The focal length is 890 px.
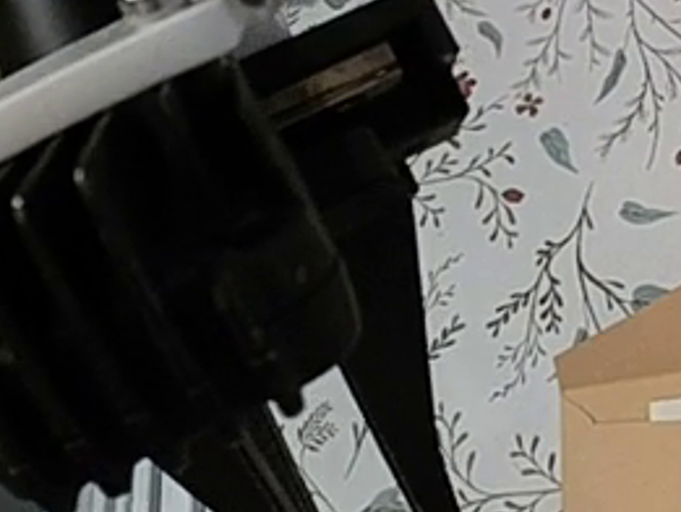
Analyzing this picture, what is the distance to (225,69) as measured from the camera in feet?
0.247

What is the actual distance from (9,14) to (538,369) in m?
0.289

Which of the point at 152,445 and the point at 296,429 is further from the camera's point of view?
the point at 296,429

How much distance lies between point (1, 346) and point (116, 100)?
2.4 cm

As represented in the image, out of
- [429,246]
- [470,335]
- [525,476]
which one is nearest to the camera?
[525,476]

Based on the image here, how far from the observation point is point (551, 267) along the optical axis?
0.401 meters

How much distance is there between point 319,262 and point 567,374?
1.038 feet

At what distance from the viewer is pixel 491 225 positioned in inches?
16.89

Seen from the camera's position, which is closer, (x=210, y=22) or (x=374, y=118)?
(x=210, y=22)

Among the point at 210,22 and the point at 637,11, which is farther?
the point at 637,11

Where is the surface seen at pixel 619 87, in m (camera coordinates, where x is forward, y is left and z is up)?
(0.427, -0.141, 0.084)

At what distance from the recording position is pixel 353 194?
13.6 centimetres

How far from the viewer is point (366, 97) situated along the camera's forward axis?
14.5 cm

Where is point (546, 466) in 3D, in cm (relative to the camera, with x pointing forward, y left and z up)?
(36.0, -8.5, -8.9)

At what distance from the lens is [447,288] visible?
16.74 inches

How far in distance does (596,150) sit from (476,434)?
0.149 m

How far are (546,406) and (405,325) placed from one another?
0.813 ft

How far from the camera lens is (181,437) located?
0.066 metres

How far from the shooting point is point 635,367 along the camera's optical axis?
353 millimetres

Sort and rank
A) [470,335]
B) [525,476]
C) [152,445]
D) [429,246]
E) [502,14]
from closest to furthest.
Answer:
1. [152,445]
2. [525,476]
3. [470,335]
4. [429,246]
5. [502,14]

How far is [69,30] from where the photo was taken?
0.145m

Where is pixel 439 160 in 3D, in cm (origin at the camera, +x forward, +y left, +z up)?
(46.4, -5.2, 5.0)

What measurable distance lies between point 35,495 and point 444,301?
363mm
